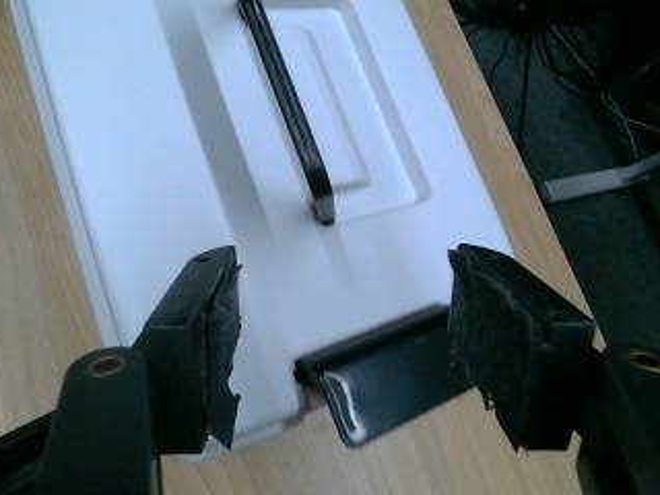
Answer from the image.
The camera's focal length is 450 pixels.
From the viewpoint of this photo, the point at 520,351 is 7.5 cm away.
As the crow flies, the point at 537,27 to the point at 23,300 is 174.8 cm.
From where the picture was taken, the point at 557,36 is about 165.6 cm away.
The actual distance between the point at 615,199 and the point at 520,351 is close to 171.9 cm.
